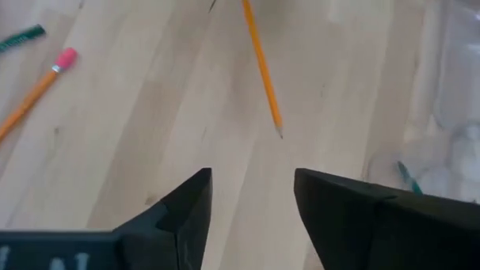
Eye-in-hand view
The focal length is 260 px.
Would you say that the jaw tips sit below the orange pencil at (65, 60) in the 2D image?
yes
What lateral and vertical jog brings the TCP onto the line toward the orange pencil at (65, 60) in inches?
7.2 inches left and 1.6 inches up
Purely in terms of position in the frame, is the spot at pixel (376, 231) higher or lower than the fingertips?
lower
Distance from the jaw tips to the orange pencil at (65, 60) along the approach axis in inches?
7.6 inches
